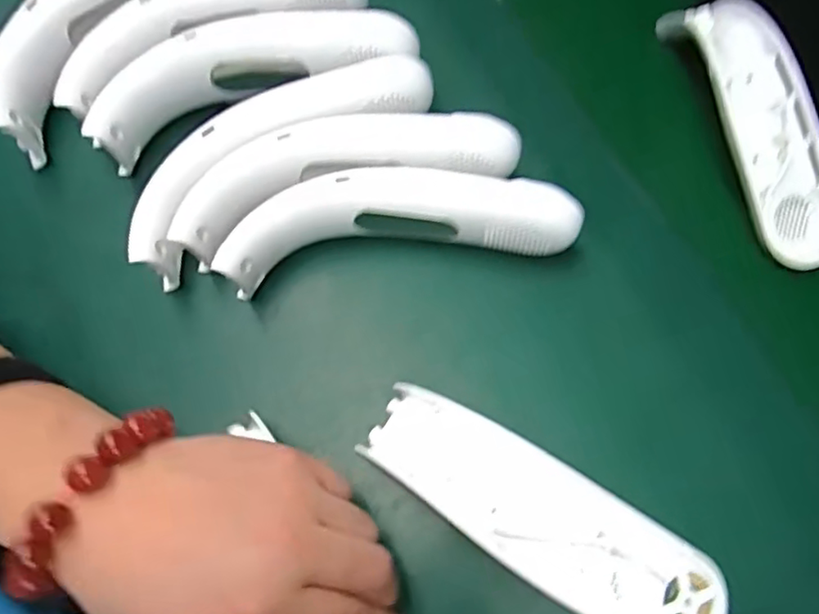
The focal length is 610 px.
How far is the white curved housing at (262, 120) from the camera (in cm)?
36.6
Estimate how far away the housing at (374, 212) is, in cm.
35.4
